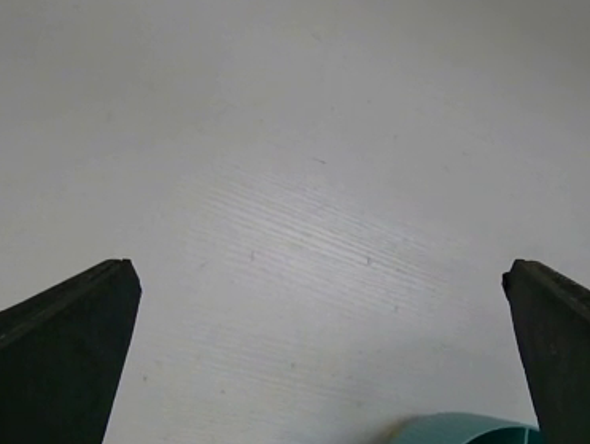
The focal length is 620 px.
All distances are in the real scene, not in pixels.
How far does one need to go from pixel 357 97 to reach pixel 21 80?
0.23 meters

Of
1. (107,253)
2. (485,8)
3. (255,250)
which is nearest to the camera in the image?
(107,253)

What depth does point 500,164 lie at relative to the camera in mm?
514

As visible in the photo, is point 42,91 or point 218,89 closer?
point 42,91

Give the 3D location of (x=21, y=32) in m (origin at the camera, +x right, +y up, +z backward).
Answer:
(-0.176, 0.123, -0.412)

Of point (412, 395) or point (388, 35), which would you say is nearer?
point (412, 395)

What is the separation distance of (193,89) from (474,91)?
0.780 ft

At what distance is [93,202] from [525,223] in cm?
34.1

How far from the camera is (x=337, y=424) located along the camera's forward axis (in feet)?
1.43

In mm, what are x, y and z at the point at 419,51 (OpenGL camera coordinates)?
(103, 141, -506)

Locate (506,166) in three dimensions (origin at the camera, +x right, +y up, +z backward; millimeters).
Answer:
(180, 47, -516)

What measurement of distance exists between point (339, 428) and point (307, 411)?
0.03 meters

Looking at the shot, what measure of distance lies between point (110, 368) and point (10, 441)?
0.128 feet

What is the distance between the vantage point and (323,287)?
44.9 centimetres

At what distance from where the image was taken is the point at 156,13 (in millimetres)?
442

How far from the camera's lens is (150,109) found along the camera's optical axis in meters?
0.43

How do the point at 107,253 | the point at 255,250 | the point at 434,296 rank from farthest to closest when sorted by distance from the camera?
the point at 434,296, the point at 255,250, the point at 107,253

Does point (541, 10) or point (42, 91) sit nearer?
point (42, 91)

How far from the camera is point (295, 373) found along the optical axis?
43.4 centimetres

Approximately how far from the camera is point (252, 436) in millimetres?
418

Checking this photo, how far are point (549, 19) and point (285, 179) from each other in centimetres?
30.9

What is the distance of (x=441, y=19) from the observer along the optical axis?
51.8 cm

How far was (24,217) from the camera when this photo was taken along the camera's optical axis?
0.40 meters
